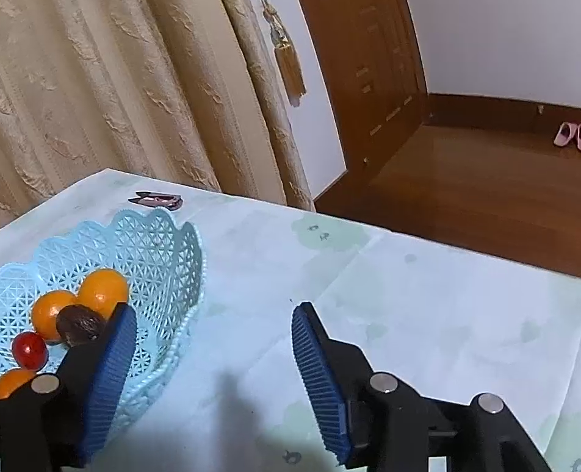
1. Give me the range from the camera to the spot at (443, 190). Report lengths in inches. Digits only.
65.0
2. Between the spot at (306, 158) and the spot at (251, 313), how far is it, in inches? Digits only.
48.6
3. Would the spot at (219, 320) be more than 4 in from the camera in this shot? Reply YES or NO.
YES.
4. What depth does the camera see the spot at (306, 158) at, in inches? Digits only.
55.4
